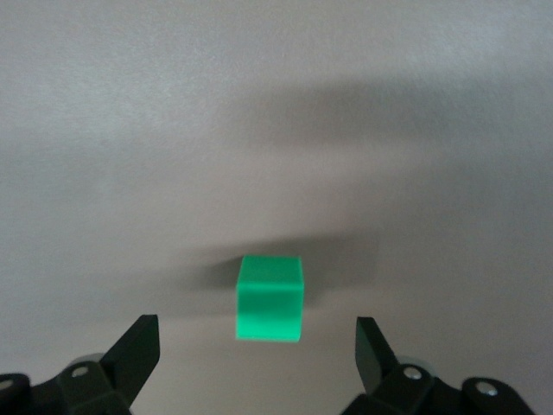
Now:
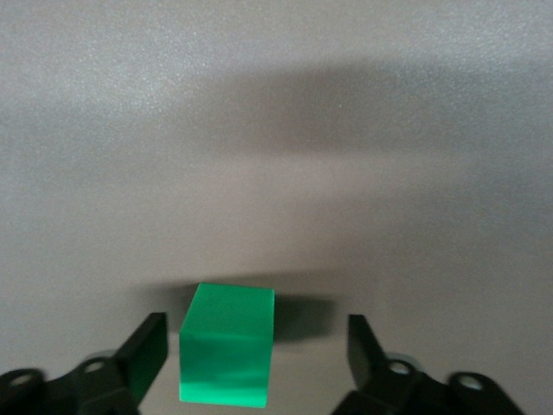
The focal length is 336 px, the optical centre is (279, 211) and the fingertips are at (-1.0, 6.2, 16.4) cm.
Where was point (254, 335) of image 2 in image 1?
[289, 286]
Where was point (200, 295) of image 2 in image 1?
[246, 262]
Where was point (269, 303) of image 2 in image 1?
[297, 266]
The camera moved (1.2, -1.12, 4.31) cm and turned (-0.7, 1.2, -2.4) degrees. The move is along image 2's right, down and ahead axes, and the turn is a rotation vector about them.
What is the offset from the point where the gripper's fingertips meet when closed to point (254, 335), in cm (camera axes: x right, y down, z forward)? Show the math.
In image 1: (289, 286)
Lens distortion: small
Corrected for the turn = (289, 286) rotated by (0.7, -1.2, 2.4) degrees = (279, 282)
Shift in y = 282 − 335 = -53 px
Pixels from centre = 282 − 211 = 71 px
Depth = (focal length × move down − pixels from centre × move ahead) ÷ shift = (336 × (-1.12) − 71 × 4.31) ÷ (-53) = (-376.32 − 306.01) ÷ (-53) = -682.33 ÷ (-53) = 12.9 cm
Right of the camera = (x − centre x) × depth ÷ focal length = (254 − 279) × 12.9 ÷ 336 = -1.0 cm
Down from the camera = (y − centre y) × depth ÷ focal length = (335 − 211) × 12.9 ÷ 336 = 4.8 cm
Offset = (right, down, depth) − fingertips = (-1.0, 4.8, 12.9) − (-1.0, 6.2, 16.4) = (0.0, -1.4, -3.5) cm
Would closing now pinch that exact spot? maybe
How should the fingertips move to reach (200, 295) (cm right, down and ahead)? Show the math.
In image 1: (246, 262)
Lens distortion: small
Corrected for the turn = (246, 262) rotated by (0.7, -1.2, 2.4) degrees = (237, 256)
Shift in y = 256 − 295 = -39 px
Pixels from centre = 256 − 211 = 45 px
Depth = (focal length × move down − pixels from centre × move ahead) ÷ shift = (336 × (-1.12) − 45 × 4.31) ÷ (-39) = (-376.32 − 193.95) ÷ (-39) = -570.27 ÷ (-39) = 14.6 cm
Right of the camera = (x − centre x) × depth ÷ focal length = (200 − 279) × 14.6 ÷ 336 = -3.4 cm
Down from the camera = (y − centre y) × depth ÷ focal length = (295 − 211) × 14.6 ÷ 336 = 3.6 cm
Offset = (right, down, depth) − fingertips = (-3.4, 3.6, 14.6) − (-1.0, 6.2, 16.4) = (-2.4, -2.6, -1.8) cm
Would closing now pinch that exact spot? no
